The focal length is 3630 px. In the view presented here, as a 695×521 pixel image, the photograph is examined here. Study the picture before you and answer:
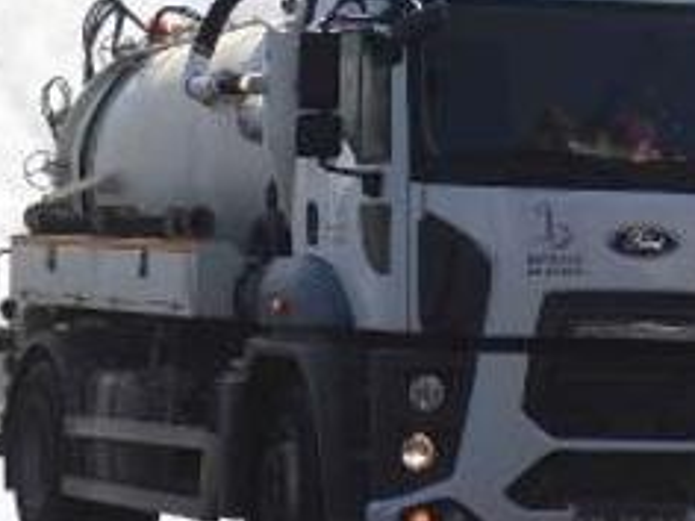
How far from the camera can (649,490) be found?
16144mm

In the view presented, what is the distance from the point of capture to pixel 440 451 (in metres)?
15.9

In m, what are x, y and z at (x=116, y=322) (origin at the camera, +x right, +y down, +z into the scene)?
(-1.25, 0.33, 19.69)

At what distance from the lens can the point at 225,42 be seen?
1904cm

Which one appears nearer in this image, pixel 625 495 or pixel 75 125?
pixel 625 495

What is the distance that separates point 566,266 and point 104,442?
425 centimetres

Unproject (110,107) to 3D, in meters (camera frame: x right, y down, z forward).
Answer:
(-1.38, -0.89, 21.13)

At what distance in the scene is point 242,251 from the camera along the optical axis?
1800 cm

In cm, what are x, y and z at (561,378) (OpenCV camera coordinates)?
(94, 52, 1608)

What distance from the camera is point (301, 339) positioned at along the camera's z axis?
16524mm

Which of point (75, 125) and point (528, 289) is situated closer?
point (528, 289)

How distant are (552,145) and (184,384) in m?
3.03

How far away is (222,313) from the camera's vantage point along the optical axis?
58.5 feet

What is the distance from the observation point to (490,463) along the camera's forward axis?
15997 mm

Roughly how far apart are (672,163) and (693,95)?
38 cm

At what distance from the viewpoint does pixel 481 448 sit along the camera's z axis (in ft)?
52.5

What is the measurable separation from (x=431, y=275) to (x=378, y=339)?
405 mm

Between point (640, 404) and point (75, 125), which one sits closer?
point (640, 404)

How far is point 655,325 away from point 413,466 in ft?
4.16

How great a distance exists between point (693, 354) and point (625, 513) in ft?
2.59

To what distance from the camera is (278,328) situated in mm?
16836
